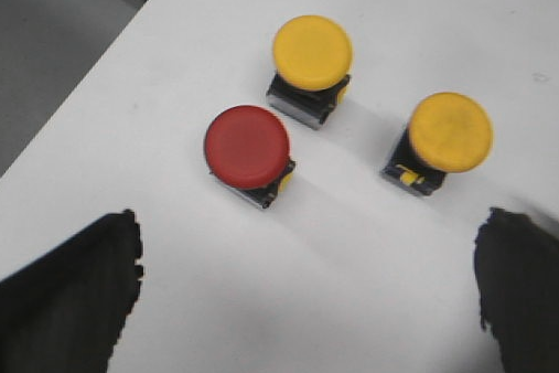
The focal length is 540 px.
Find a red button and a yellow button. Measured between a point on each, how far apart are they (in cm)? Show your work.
Red button: at (246, 145), depth ≈ 23.9 cm
Yellow button: at (312, 45), depth ≈ 25.4 cm
Difference in the image plane ≈ 5.5 cm
Depth difference = 25.4 - 23.9 = 1.5 cm
Straight-line distance = √(difference in the image plane² + depth difference²) = √(5.5² + 1.5²) = 5.7 cm
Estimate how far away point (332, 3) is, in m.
0.344
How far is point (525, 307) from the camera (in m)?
0.099
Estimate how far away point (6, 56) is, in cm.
106.8
